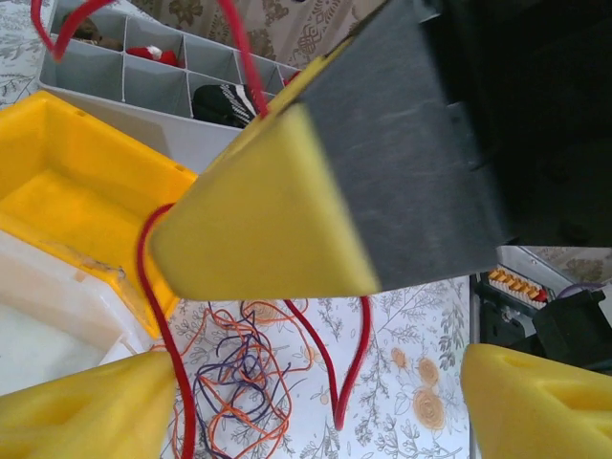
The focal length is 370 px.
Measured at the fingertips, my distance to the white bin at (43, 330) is 25.8 cm.
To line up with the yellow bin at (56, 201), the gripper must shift left.
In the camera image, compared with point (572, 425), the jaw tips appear higher.
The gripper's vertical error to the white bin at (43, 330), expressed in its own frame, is 10.7 cm down.
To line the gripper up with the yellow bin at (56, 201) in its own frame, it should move 22.5 cm left and 4.7 cm down.
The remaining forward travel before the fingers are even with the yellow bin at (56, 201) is 23.3 cm.
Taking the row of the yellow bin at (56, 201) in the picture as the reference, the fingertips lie below it.
